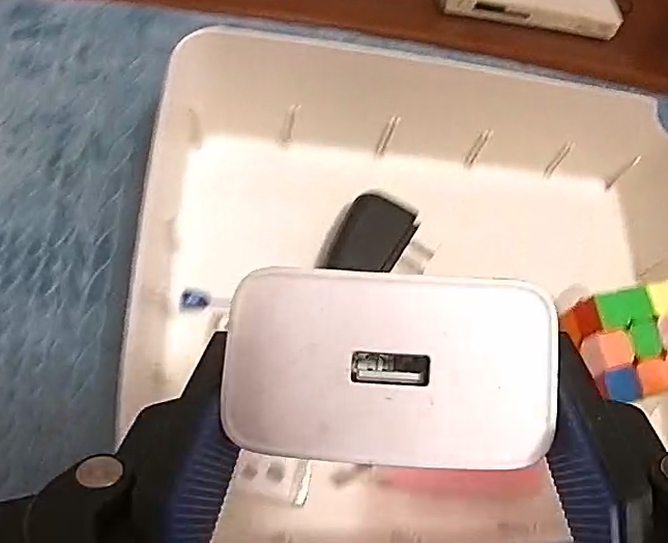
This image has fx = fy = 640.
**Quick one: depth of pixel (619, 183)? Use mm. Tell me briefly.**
Pixel (619, 183) appears at a camera distance of 405 mm.

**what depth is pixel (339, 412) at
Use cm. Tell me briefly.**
The z-distance from the camera to pixel (339, 412) is 9.2 cm.

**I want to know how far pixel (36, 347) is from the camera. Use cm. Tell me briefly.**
In this image, the depth of pixel (36, 347) is roughly 29.7 cm.

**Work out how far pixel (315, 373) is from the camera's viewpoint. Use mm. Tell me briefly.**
The distance between the lens and pixel (315, 373) is 94 mm.

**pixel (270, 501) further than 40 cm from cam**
No.

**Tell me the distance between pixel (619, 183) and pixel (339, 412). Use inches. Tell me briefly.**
The Euclidean distance from pixel (619, 183) to pixel (339, 412) measures 14.8 in.

